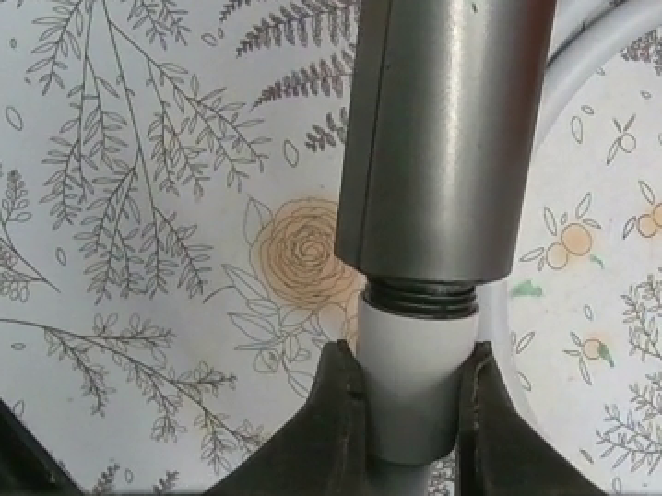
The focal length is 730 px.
Which of the spot at pixel column 592, row 207 and the spot at pixel column 456, row 19 is at the front, depth-wise? -> The spot at pixel column 456, row 19
Taking 130mm as the threshold, is the spot at pixel column 246, row 323 beyond it from the camera? Reply YES or NO. -> YES
How far from the camera would you say the spot at pixel column 299, row 367 is in millimetres? -> 262mm
Compute the norm of the vector from the spot at pixel column 331, row 179 to the spot at pixel column 15, row 478. Answer in millimetres. -> 150mm
